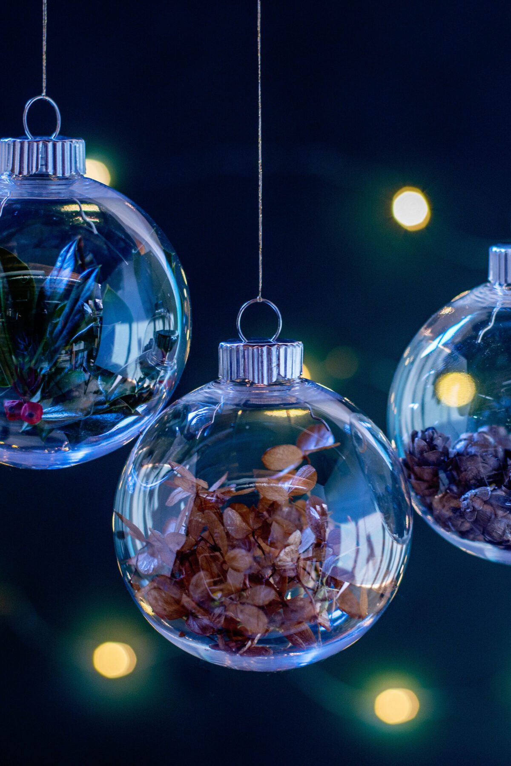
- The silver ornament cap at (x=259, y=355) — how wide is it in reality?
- I'd put it at 23 mm.
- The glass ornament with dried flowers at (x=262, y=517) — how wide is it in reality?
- I'd put it at 77 mm.
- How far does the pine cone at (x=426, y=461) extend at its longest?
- I'd put the pine cone at (x=426, y=461) at 22 mm.
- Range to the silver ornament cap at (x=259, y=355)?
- 324 mm from the camera.
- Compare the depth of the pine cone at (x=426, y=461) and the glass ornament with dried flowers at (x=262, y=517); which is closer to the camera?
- The glass ornament with dried flowers sits closer.
